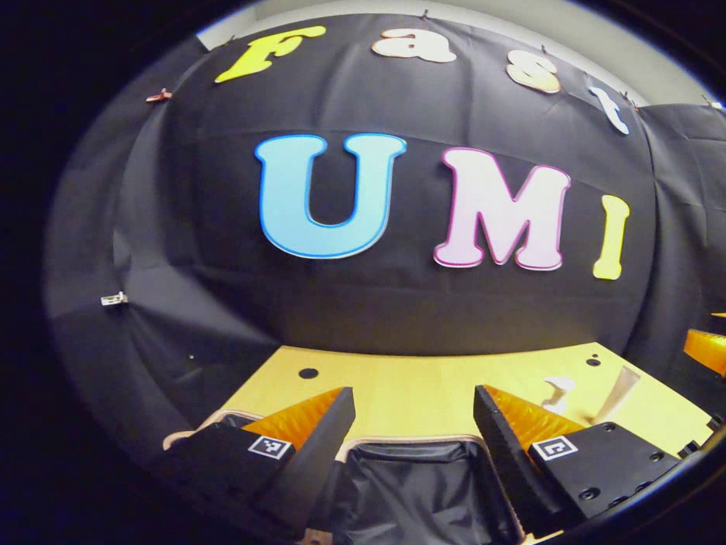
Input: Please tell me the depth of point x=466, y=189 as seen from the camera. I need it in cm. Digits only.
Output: 50.3
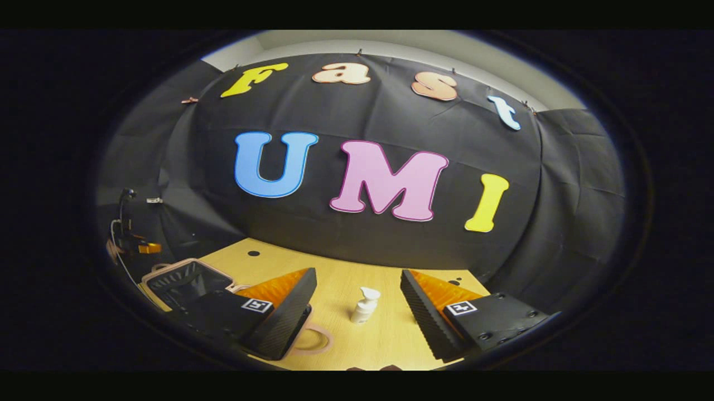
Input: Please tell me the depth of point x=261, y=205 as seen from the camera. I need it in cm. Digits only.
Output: 61.8
